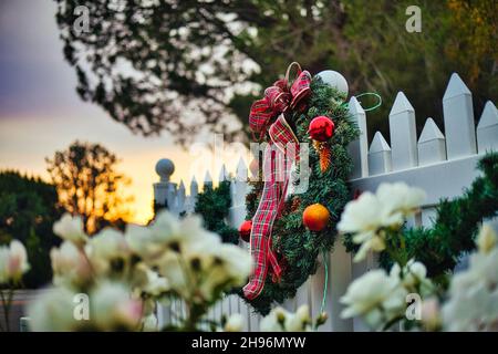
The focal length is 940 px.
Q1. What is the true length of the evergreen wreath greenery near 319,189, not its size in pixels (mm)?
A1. Around 532 millimetres, longest side.

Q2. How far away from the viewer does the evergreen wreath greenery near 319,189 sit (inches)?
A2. Roughly 81.9 inches.

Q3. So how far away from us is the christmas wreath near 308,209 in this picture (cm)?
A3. It's roughly 203.9 centimetres from the lens.

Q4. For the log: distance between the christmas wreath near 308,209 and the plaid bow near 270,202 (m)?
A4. ~0.199 metres

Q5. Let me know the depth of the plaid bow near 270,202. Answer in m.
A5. It's about 2.221 metres away.

